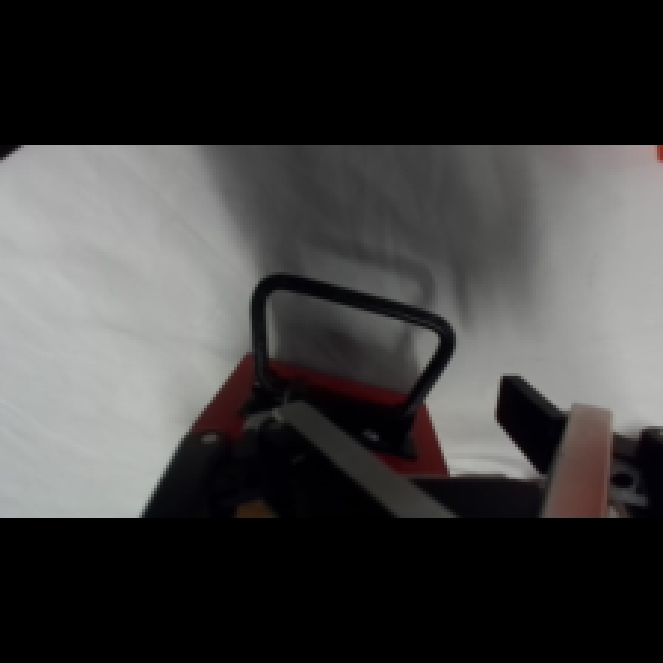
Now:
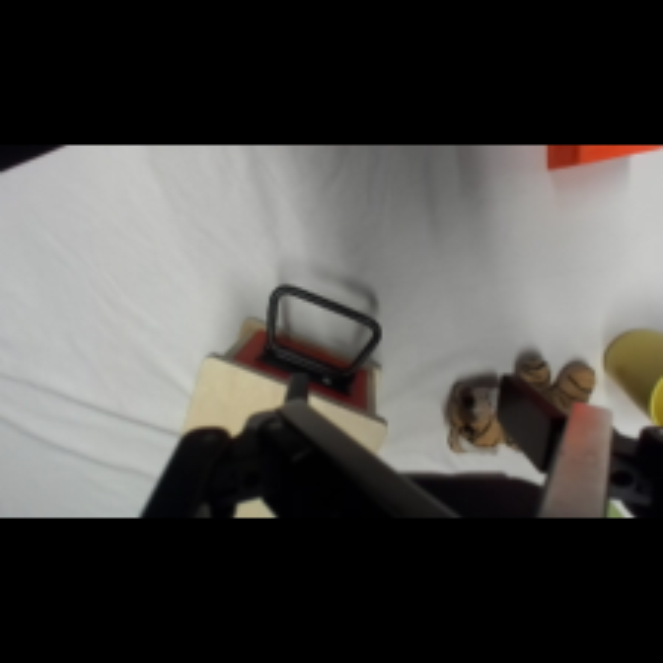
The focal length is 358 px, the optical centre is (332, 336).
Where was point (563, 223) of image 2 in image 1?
out of view
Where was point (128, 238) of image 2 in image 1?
[19, 351]
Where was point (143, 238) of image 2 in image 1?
[38, 348]
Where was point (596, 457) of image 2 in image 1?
on the gripper
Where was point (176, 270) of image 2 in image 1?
[96, 385]
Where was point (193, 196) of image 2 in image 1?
[91, 282]
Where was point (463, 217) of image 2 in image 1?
[520, 255]
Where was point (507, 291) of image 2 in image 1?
[602, 356]
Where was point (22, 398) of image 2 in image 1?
out of view
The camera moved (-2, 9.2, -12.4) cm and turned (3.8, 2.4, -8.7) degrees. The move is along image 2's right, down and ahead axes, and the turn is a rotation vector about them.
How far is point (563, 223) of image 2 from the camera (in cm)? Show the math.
Same point in image 1: out of view, so can't triangulate
Depth by eye ≈ 31.6 cm
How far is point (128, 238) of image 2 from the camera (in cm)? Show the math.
Same point in image 1: (19, 351)
Lens distortion: small
Corrected for the turn = (19, 351) rotated by (-3.8, -2.4, 8.7) degrees = (-9, 325)
Parallax in x = -9 − 128 = -137 px
Pixels from centre = -9 − 332 = -341 px
Depth = (focal length × move right − pixels from centre × move ahead) / parallax = (358 × (-2) − (-341) × (-12.4)) / (-137) = (-716 − 4228.4) / (-137) = -4944.4 / (-137) = 36.1 cm
